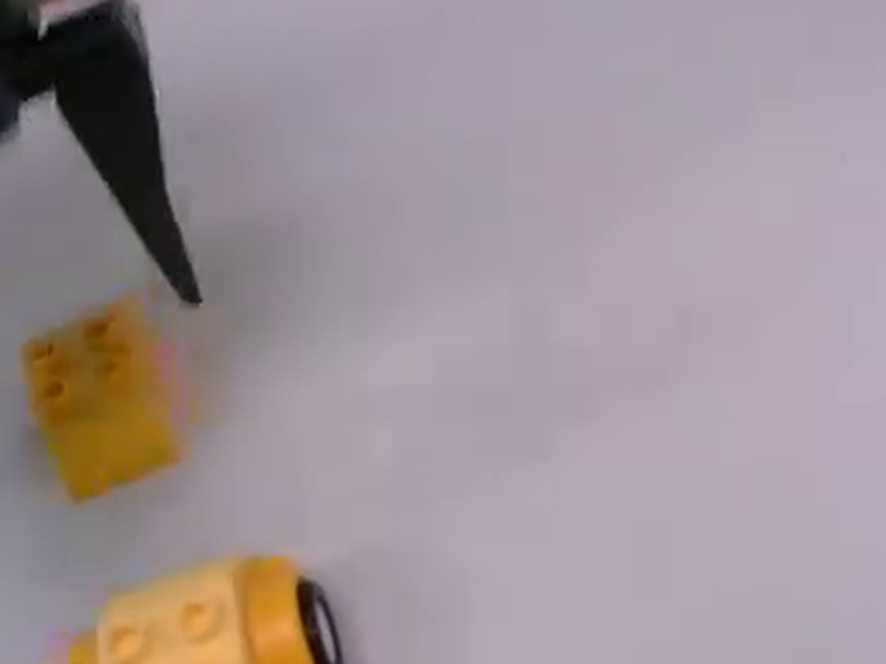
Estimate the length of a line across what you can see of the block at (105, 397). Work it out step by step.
True span ≈ 5.1 cm
Opposite edges: (73, 324), (140, 476)
Apparent span = sqrt((140 - 73)^2 + (476 - 324)^2) = 166 px
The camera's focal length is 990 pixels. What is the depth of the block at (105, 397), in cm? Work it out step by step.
Depth = focal length * true span / apparent span = 990 * 5.1 / 166 = 30.4 cm
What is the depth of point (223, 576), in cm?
22.8
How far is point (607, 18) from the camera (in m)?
0.40
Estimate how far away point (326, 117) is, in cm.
37.9
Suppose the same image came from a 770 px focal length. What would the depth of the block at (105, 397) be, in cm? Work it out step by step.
Depth = focal length * true span / apparent span = 770 * 5.1 / 166 = 23.7 cm
